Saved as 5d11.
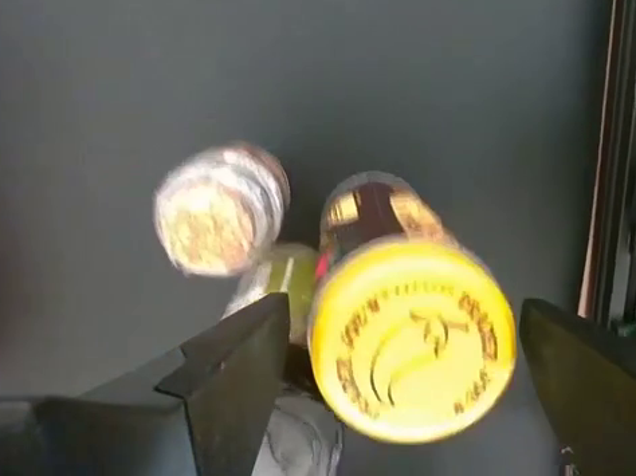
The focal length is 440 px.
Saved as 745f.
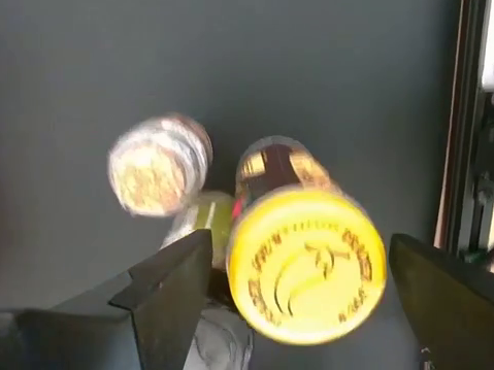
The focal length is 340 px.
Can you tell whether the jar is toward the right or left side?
left
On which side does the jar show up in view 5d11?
left
